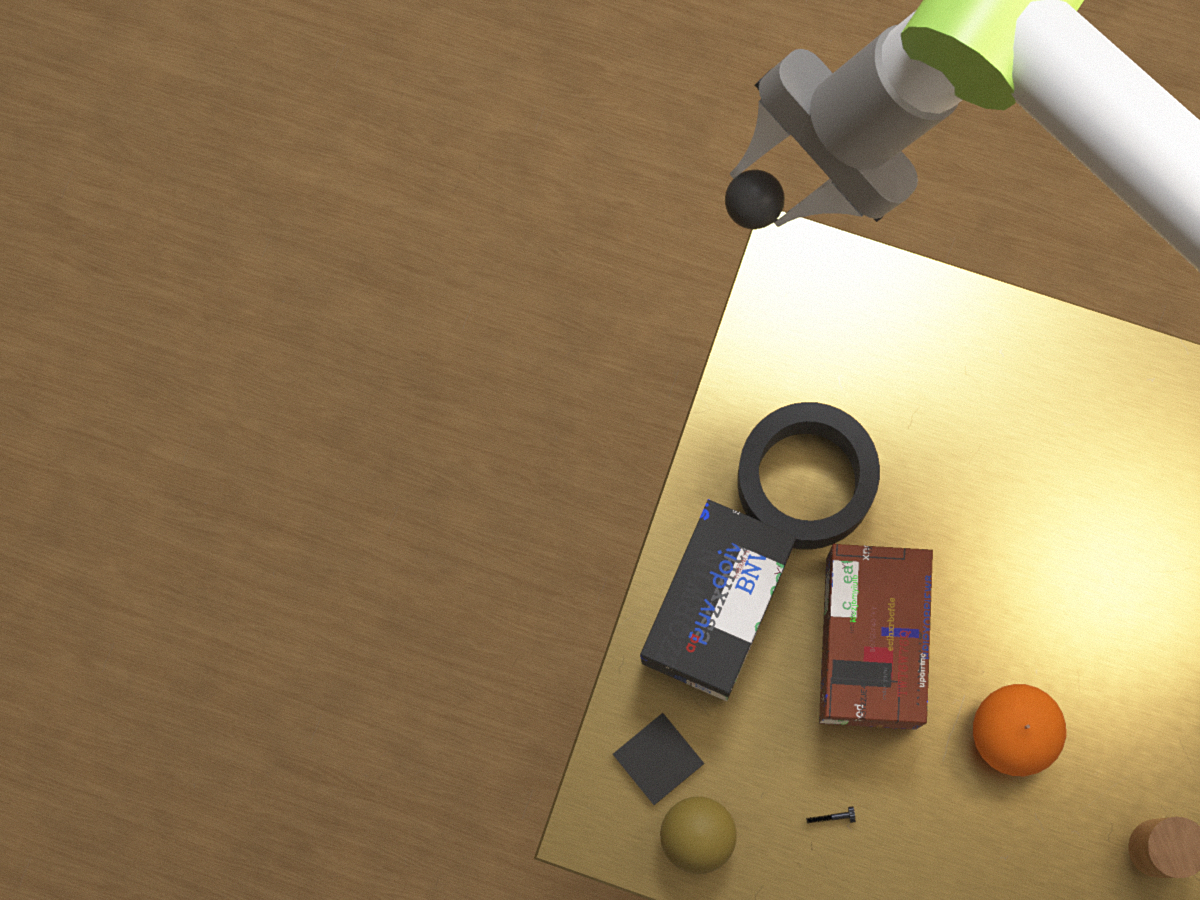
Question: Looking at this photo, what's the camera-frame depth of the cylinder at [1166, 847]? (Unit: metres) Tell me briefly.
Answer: Roughly 1.5 m.

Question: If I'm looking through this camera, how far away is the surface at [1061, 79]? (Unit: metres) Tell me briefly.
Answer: Depth: 1.2 m.

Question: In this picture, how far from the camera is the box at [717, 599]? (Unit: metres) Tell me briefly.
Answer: About 1.6 m from the camera.

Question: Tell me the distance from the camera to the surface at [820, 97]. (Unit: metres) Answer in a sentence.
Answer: The depth is 1.3 m.

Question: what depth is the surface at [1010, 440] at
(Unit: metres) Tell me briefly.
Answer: 1.7 m or so.

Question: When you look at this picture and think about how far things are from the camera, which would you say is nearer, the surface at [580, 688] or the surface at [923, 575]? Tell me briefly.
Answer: Closer: the surface at [923, 575]

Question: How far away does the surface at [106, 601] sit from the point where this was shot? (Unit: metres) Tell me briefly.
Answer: About 2.6 m.

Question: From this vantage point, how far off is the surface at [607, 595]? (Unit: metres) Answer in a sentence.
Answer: Its depth is about 2.6 m.

